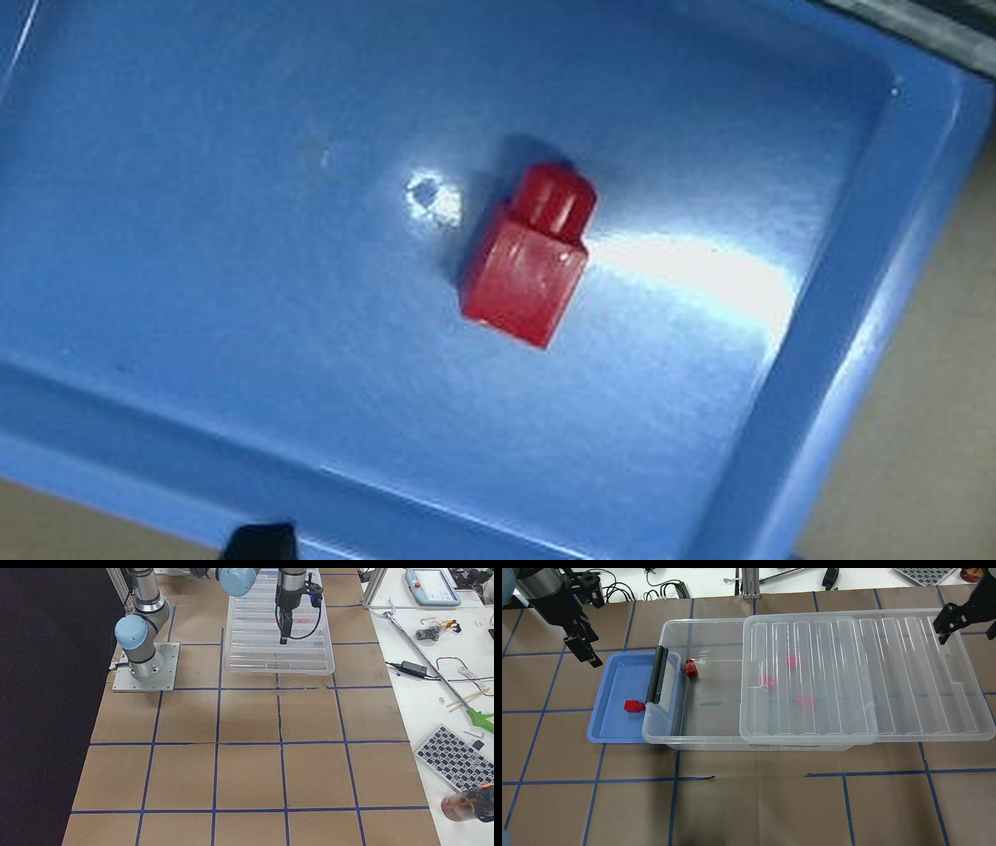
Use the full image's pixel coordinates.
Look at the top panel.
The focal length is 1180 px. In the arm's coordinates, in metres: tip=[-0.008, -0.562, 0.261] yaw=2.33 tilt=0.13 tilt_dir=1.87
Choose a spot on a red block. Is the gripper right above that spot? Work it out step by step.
Red block: pixel (530, 255)
Spot straight below the gripper: (526, 166)
Offset right in the image ≈ 0.000 m
Offset up in the image ≈ -0.026 m
Image right, in the arm's axes = (cos(yaw), sin(yaw)) = (cos(2.33), sin(2.33)) = (-0.688, 0.725)
Image up, in the arm's axes = (-sin(yaw), cos(yaw)) = (-0.725, -0.688)
Move = offset right · image right + offset up · image up = 0.000 · (-0.688, 0.725) + (-0.026) · (-0.725, -0.688) = (0.019, 0.018) m
Goal = tip + move = (-0.008, -0.562) + (0.019, 0.018) = (0.011, -0.544) m
Distance to move = √(0.019² + 0.018²) = 0.026 m
Lined up (within 0.02 m)? 0.026 ≥ 0.02, so no
